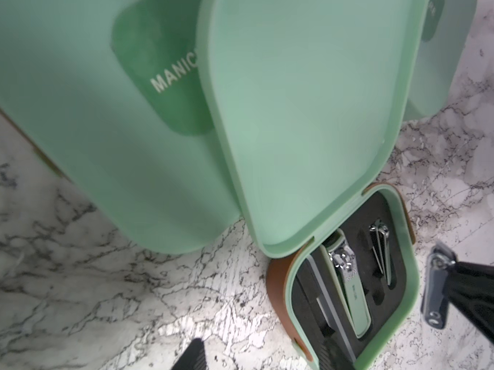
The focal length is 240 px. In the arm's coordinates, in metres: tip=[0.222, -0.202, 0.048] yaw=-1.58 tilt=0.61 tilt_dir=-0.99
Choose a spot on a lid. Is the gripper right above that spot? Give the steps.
Lid: at (305, 65)
Going straight down, the gripper lands at: (220, 305)
Error right in the image ≈ 0.012 m
Error up in the image ≈ 0.097 m
Image right, in the arm's axes = (cos(yaw), sin(yaw)) = (cos(-1.58), sin(-1.58)) = (-0.009, -1.000)
Image up, in the arm's axes = (-sin(yaw), cos(yaw)) = (1.000, -0.009)
Move = error right × image right + error up × image up = 0.012 × (-0.009, -1.000) + 0.097 × (1.000, -0.009) = (0.097, -0.013) m
New position = tip + move = (0.222, -0.202) + (0.097, -0.013) = (0.319, -0.215) m
Length of the move = √(0.097² + (-0.013)²) = 0.098 m
Lined up (within 0.02 m)? 0.098 ≥ 0.02, so no
